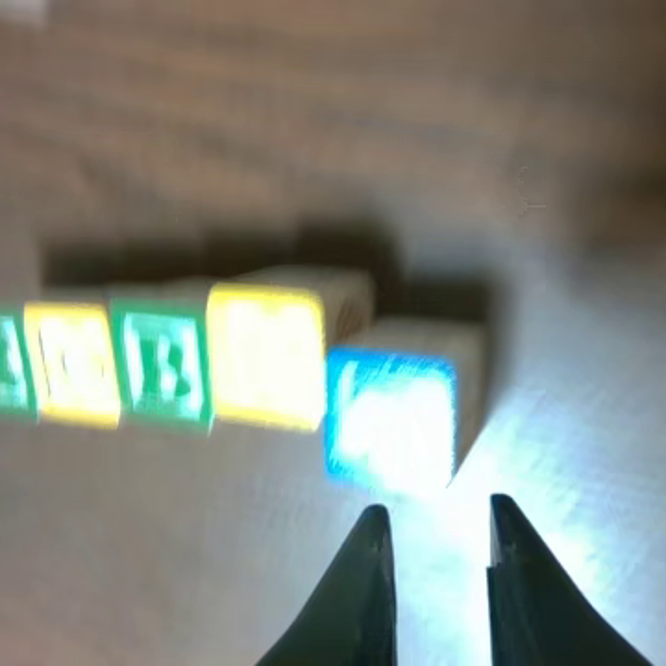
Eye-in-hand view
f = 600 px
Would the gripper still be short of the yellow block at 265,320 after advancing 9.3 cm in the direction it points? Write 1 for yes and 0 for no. 0
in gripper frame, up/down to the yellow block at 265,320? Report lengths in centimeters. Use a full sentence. The up/down move of the end effector in its own frame that lines it up with the yellow block at 265,320 is 1.6 cm up.
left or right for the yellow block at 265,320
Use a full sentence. To line up with the yellow block at 265,320, the gripper must shift left.
